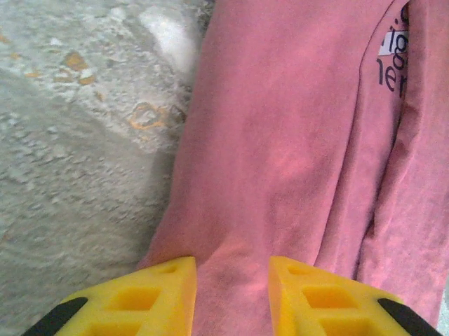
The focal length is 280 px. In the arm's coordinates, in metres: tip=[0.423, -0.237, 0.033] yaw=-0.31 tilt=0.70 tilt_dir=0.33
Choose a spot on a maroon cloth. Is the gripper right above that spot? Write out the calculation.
Maroon cloth: at (312, 160)
Going straight down, the gripper lands at: (217, 262)
Error right in the image: about 0.046 m
Error up in the image: about 0.037 m
Image right, in the arm's axes = (cos(yaw), sin(yaw)) = (cos(-0.31), sin(-0.31)) = (0.952, -0.305)
Image up, in the arm's axes = (-sin(yaw), cos(yaw)) = (0.305, 0.952)
Move = error right * image right + error up * image up = 0.046 * (0.952, -0.305) + 0.037 * (0.305, 0.952) = (0.055, 0.021) m
Goal = tip + move = (0.423, -0.237) + (0.055, 0.021) = (0.478, -0.216) m
Distance to move = sqrt(0.055^2 + 0.021^2) = 0.059 m
Lined up (within 0.02 m)? 0.059 >= 0.02, so no
